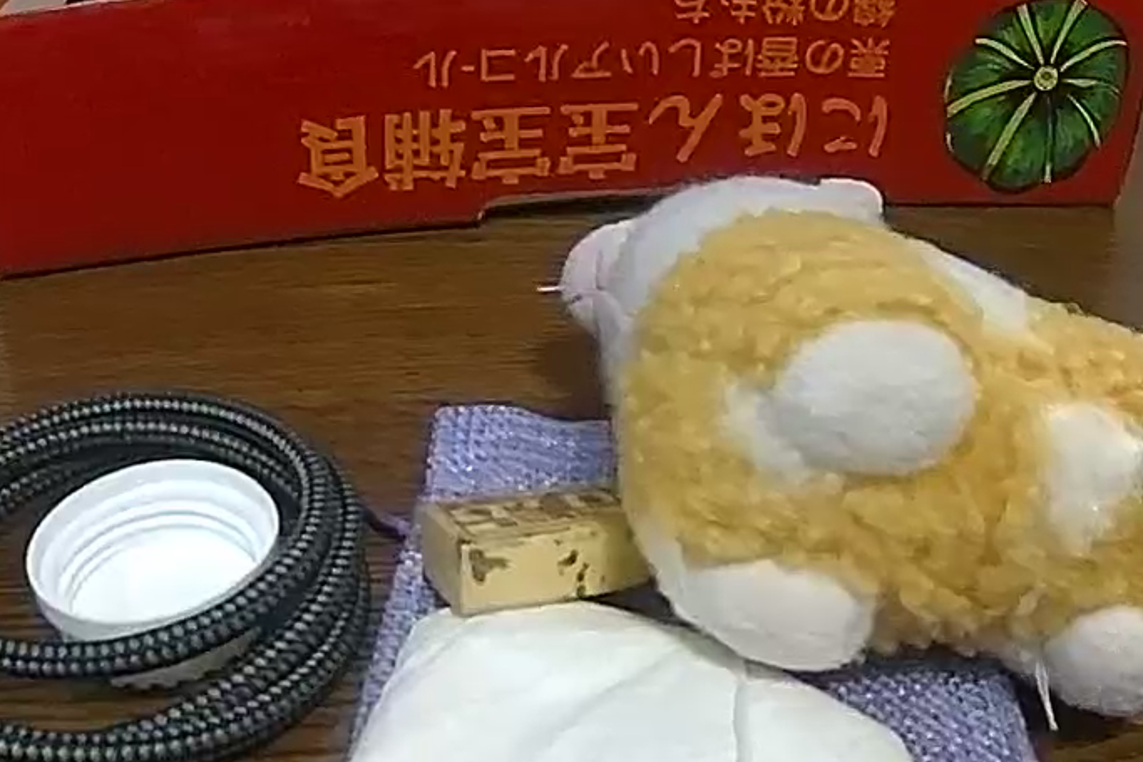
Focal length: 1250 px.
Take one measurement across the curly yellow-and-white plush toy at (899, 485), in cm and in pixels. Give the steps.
True size: about 5.9 cm
Endpoints: (807, 671), (1002, 279)
Size in the image = sqrt((1002 - 807)^2 + (671 - 279)^2) = 438 px
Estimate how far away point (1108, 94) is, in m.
0.321
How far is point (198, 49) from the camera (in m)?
0.266
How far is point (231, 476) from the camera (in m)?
0.199
